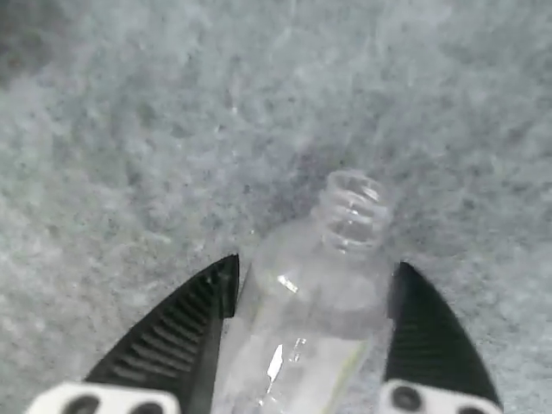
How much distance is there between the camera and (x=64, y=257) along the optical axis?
0.137 metres

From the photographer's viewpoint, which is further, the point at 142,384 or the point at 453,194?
the point at 453,194

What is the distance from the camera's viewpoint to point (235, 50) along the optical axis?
0.349ft

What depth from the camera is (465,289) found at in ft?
0.446

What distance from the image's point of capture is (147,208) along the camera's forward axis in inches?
5.03

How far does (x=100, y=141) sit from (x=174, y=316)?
57 mm

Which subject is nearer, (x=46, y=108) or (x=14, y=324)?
(x=46, y=108)

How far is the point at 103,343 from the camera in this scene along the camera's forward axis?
154mm

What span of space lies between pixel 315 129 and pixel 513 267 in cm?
8.3

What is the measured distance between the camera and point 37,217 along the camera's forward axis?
13.1cm

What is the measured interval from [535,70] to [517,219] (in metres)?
0.046

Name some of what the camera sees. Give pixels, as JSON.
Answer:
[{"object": "clear bottle", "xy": [315, 311]}]

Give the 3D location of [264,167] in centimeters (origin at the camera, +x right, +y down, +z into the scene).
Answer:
(-0.6, -1.3, 12.0)

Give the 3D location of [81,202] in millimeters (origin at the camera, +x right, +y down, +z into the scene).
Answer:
(-66, -2, 128)

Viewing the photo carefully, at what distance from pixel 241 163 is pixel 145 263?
0.051 meters

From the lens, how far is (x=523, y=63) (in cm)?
10.6

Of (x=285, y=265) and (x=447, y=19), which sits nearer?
(x=447, y=19)

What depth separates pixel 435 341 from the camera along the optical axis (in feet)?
0.310
